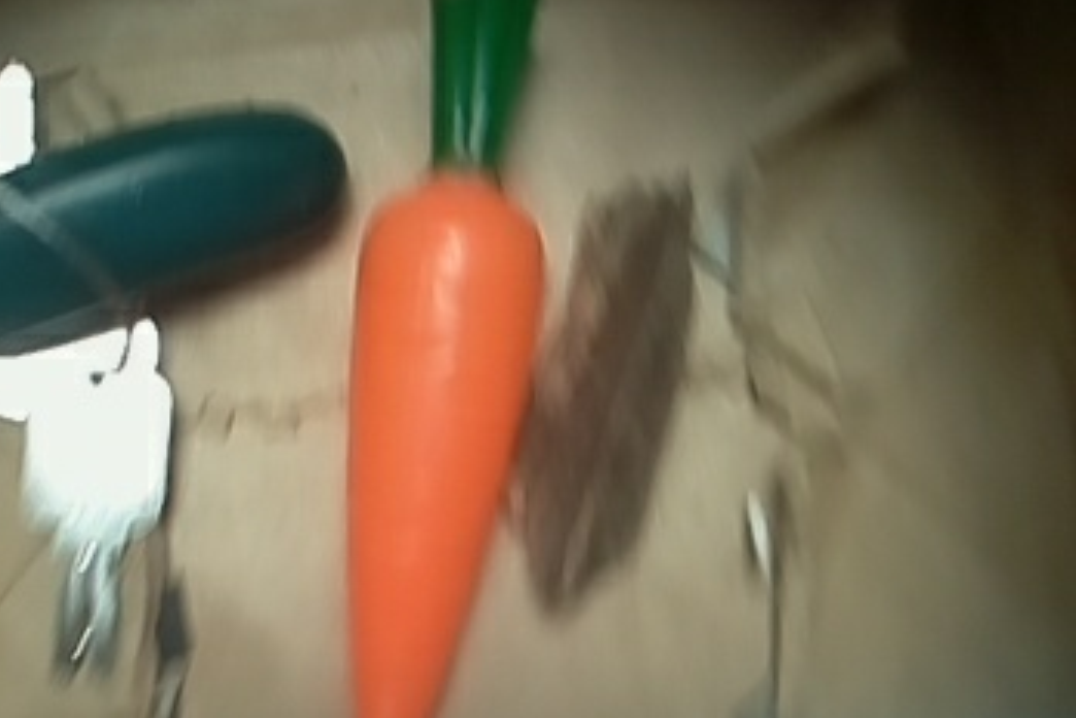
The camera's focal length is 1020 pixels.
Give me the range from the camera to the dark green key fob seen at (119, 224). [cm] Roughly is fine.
16 centimeters

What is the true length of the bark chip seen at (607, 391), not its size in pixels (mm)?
76 millimeters

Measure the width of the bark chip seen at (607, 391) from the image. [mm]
24 millimeters

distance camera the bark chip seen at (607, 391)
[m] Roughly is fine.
0.17 meters

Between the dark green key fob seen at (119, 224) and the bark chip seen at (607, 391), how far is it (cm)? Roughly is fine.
9 centimeters

